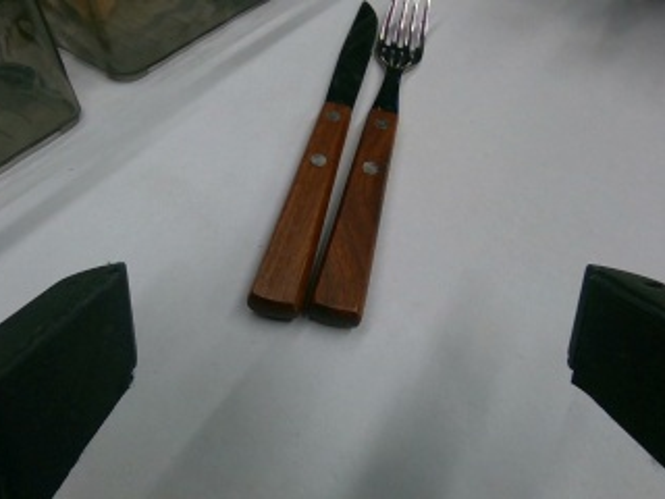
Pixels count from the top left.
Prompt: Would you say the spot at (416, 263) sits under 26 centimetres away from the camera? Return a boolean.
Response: True

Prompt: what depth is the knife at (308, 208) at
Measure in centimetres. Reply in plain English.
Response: Looking through the camera, the knife at (308, 208) is about 15.0 centimetres away.

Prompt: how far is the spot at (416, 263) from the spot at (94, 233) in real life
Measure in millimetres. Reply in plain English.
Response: In the real scene, the spot at (94, 233) and the spot at (416, 263) are separated by 108 millimetres, point to point.

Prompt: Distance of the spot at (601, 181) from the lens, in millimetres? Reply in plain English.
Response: The spot at (601, 181) is at a depth of 187 millimetres.

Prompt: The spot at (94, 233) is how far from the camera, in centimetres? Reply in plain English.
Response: Relative to the camera, the spot at (94, 233) sits at a depth of 14.6 centimetres.

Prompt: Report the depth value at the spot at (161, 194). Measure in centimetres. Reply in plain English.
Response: The camera is separated from the spot at (161, 194) by 15.9 centimetres.

